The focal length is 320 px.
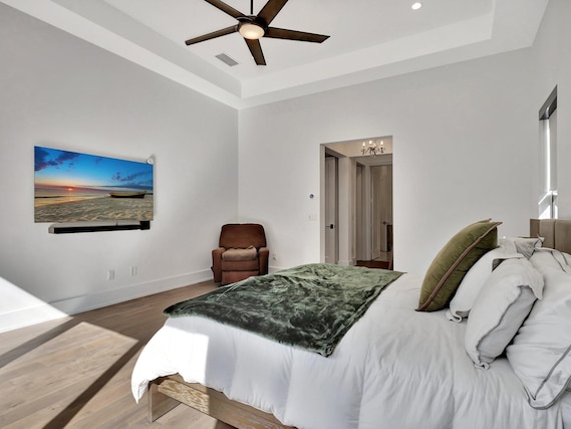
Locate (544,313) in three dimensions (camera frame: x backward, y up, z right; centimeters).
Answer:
(-101, -31, 82)

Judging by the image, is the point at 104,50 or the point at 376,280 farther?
the point at 104,50

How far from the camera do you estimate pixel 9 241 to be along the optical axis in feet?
10.2

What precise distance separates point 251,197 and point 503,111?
3.85 m

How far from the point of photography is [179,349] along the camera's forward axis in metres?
1.64

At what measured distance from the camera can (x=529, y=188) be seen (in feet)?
12.1

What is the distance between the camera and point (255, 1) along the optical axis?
334 cm

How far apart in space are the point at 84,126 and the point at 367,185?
554cm

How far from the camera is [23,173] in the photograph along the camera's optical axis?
3.20 meters

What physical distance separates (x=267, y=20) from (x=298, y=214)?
305 centimetres

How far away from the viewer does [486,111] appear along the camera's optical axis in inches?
154

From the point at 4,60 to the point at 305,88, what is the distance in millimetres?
3496

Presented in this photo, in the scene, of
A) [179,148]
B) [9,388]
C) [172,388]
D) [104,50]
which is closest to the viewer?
[172,388]

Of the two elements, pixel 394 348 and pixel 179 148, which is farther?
pixel 179 148

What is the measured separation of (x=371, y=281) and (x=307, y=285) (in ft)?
1.56

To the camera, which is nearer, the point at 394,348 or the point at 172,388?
the point at 394,348

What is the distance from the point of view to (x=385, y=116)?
454 cm

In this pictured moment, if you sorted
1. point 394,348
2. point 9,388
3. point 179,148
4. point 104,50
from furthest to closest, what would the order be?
point 179,148 > point 104,50 > point 9,388 > point 394,348

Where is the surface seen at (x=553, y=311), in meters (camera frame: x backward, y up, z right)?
(-0.98, -0.30, 0.82)

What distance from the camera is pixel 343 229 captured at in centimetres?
632

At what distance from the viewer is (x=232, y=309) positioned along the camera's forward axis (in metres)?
1.66

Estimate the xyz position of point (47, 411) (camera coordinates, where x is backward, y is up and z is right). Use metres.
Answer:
(-1.84, -1.11, -1.35)

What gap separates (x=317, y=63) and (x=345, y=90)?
58cm
